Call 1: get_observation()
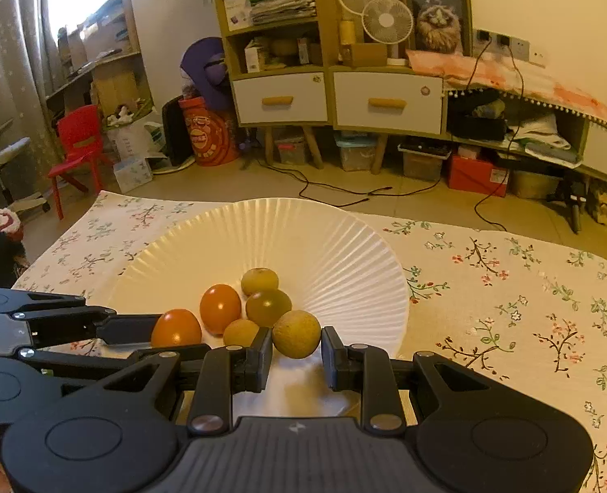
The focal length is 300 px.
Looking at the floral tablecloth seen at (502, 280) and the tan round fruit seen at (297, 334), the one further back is the floral tablecloth.
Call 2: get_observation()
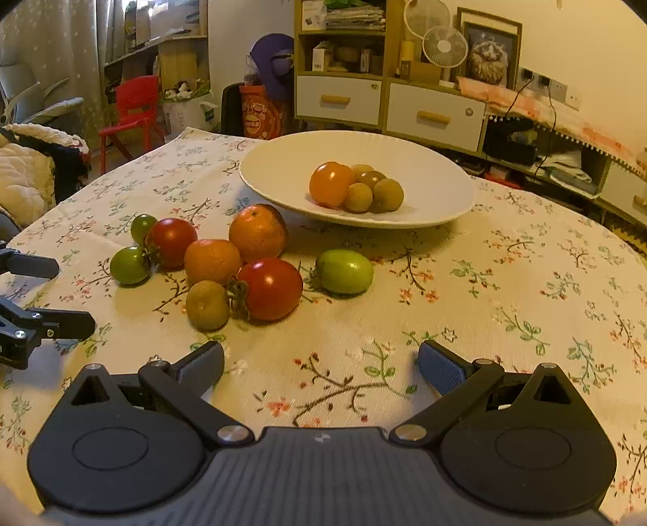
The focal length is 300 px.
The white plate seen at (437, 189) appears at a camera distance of 25.9 centimetres.
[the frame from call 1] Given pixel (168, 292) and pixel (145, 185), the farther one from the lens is pixel (145, 185).
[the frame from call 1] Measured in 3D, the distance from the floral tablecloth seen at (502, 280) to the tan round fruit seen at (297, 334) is 18.8 centimetres.
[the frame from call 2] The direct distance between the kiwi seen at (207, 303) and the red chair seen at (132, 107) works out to 176.9 centimetres.
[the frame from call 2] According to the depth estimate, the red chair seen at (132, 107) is 125.2 centimetres from the camera.
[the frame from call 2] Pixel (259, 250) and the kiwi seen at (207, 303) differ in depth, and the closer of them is the kiwi seen at (207, 303).
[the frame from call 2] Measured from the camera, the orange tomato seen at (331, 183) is 23.2 centimetres away.
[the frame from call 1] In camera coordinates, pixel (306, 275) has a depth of 23.5 centimetres.
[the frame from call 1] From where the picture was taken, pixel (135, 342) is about 16.2 centimetres away.
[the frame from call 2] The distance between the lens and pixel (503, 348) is 15.0 centimetres.
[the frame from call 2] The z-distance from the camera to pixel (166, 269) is 20.6 centimetres.
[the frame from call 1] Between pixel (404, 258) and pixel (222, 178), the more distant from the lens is pixel (222, 178).
